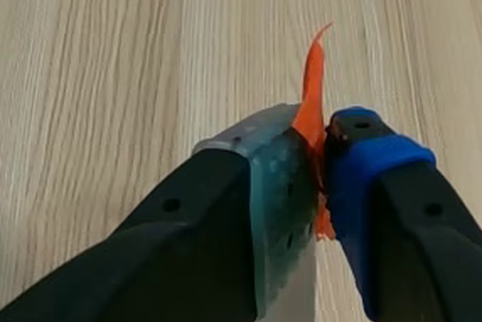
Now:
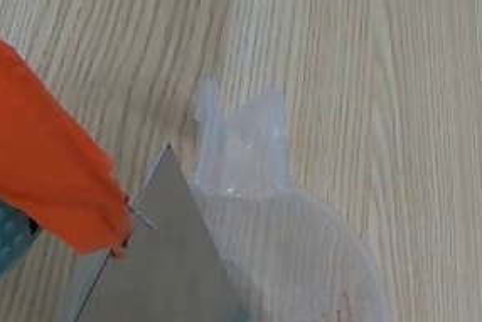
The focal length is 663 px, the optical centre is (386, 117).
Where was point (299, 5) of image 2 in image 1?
[231, 114]
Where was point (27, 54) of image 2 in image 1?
[27, 185]
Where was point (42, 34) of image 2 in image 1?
[37, 167]
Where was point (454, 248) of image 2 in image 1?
hidden
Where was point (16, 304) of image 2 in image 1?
out of view
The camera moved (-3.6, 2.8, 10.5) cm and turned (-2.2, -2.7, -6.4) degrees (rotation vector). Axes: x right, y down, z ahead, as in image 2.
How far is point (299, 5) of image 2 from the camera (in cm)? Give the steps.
In image 1: (231, 114)
Lens distortion: small
Without the rotation = (231, 114) rotated by (2.2, 2.7, 6.4) degrees = (266, 73)
Parallax in y = 73 - 5 = 68 px
Pixels from centre = 73 - 117 = -44 px
Depth = (focal length × move down - pixels from centre × move ahead) / parallax = (663 × 2.8 - (-44) × 10.5) / 68 = (1856.4 - (-462)) / 68 = 2318.4 / 68 = 34.1 cm
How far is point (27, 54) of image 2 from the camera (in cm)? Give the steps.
In image 1: (27, 185)
Lens distortion: small
Without the rotation = (27, 185) rotated by (2.2, 2.7, 6.4) degrees = (63, 120)
Parallax in y = 120 - 54 = 66 px
Pixels from centre = 120 - 117 = 3 px
Depth = (focal length × move down - pixels from centre × move ahead) / parallax = (663 × 2.8 - 3 × 10.5) / 66 = (1856.4 - 31.5) / 66 = 1824.9 / 66 = 27.7 cm
